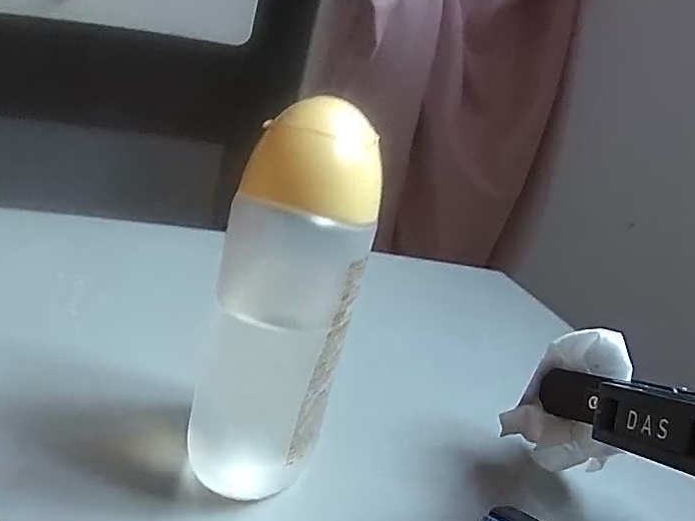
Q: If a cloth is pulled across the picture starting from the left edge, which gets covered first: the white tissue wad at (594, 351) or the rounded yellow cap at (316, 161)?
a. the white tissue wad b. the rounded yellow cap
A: b. the rounded yellow cap
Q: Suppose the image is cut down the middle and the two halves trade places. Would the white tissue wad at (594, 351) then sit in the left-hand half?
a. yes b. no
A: a. yes
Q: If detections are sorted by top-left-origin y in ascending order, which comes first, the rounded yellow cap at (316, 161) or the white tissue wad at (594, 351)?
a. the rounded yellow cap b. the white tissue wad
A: a. the rounded yellow cap
